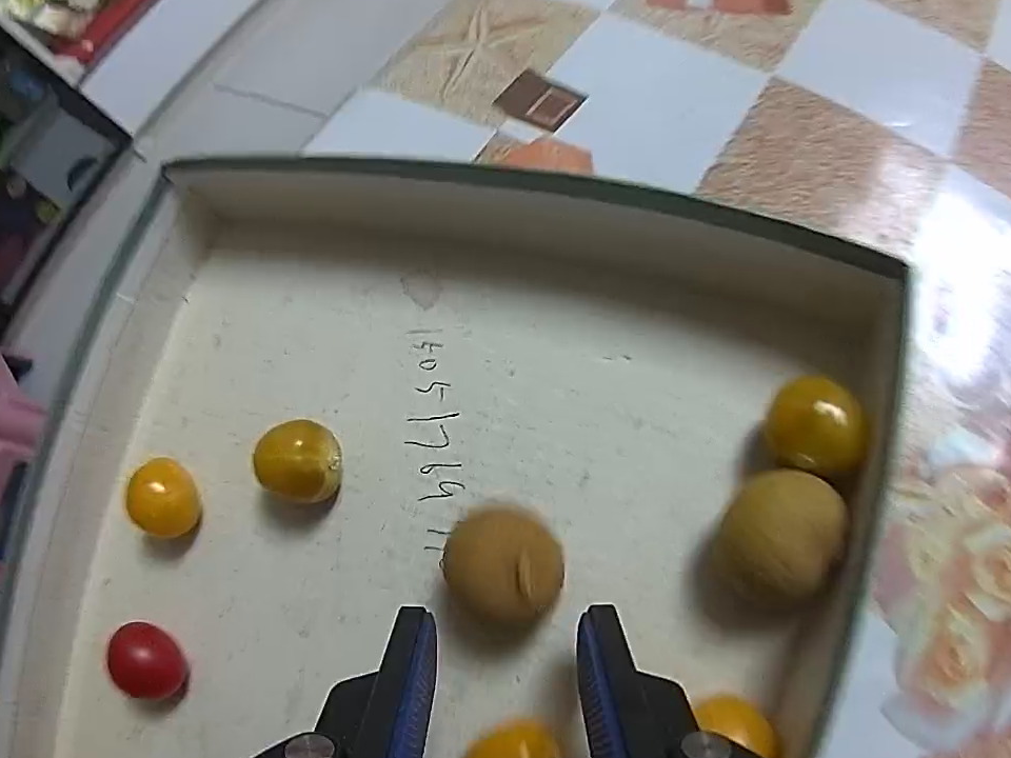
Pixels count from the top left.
### Should the shallow white tray near (888, 484) be slid right or left to be centred horizontally, assuming the camera doesn't move?
Left

### I need the shallow white tray near (888, 484) at the tan longan. Do I move it left or right in the picture?
Left

### Is the tan longan narrow enough to go between the gripper's fingers at their full opening of 0.5 inches?
No

